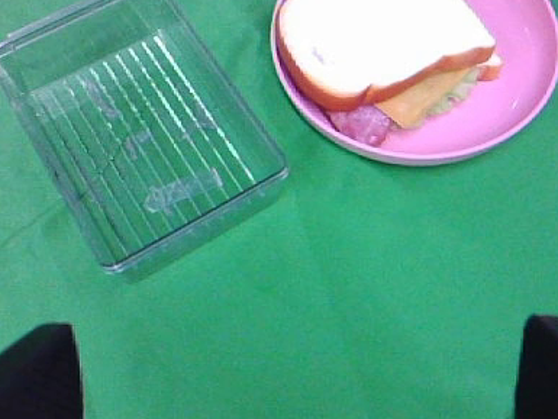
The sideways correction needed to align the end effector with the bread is 66 mm right.
